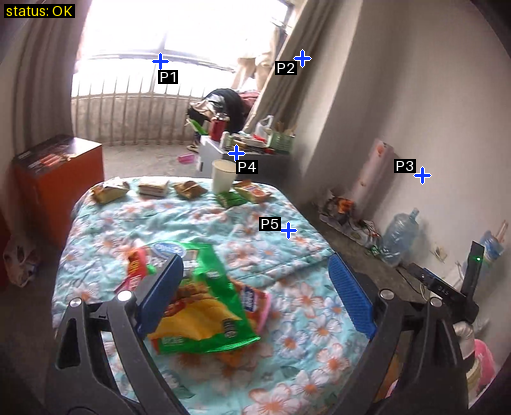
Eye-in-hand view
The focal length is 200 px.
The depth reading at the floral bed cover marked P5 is 48.3 cm.
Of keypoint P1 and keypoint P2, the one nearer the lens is keypoint P2.
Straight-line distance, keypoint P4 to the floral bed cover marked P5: 79.0 cm.
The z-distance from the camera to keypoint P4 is 115.7 cm.
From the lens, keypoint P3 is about 119.6 cm away.
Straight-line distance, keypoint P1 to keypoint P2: 147.0 cm.
